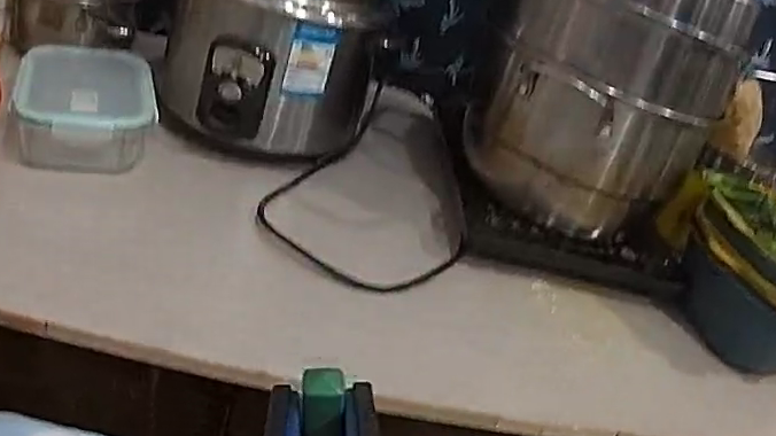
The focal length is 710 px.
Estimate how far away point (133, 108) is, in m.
0.678
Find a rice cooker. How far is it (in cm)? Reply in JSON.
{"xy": [279, 26], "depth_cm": 68.7}
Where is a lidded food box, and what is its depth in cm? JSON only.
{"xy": [80, 92], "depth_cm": 67.6}
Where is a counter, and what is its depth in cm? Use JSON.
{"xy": [204, 279], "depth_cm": 59.1}
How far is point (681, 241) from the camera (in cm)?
76.4
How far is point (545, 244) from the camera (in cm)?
70.9
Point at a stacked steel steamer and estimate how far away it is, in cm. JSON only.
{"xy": [608, 74], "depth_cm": 62.3}
